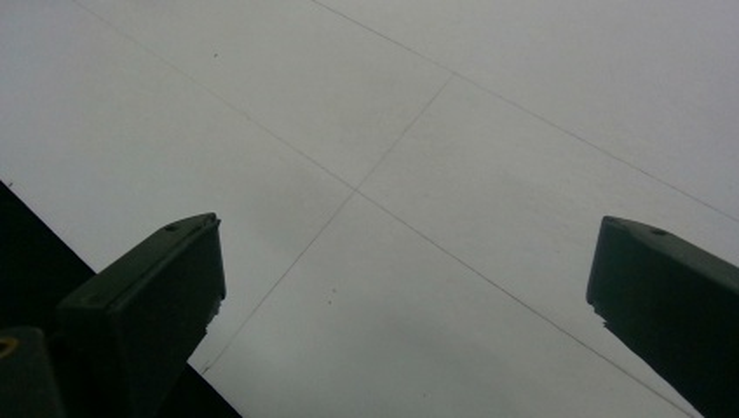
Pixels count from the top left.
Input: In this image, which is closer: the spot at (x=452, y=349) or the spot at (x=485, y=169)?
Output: the spot at (x=452, y=349)
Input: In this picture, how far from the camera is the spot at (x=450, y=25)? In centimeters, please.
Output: approximately 23.5 centimeters
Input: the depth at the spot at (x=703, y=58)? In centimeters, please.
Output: approximately 21.7 centimeters
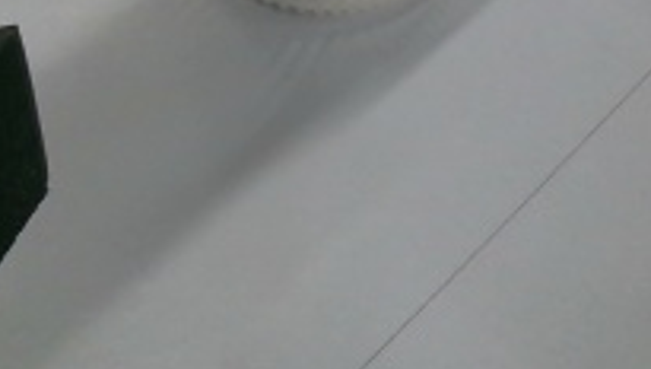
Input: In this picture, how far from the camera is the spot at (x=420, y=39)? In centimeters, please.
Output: approximately 26.7 centimeters
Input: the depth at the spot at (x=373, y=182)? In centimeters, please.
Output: approximately 23.4 centimeters
